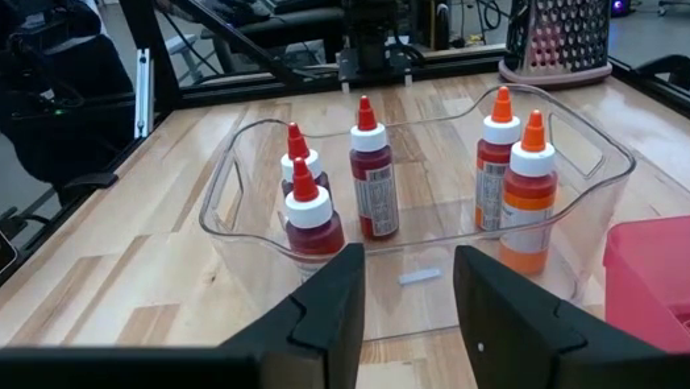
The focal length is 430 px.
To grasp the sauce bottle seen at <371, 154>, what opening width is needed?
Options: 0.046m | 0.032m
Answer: 0.032m
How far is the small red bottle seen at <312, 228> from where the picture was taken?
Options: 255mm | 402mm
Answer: 255mm
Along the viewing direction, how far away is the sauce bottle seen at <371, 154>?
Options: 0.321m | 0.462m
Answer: 0.321m
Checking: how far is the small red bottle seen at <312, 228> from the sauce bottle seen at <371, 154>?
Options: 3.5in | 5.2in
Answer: 3.5in
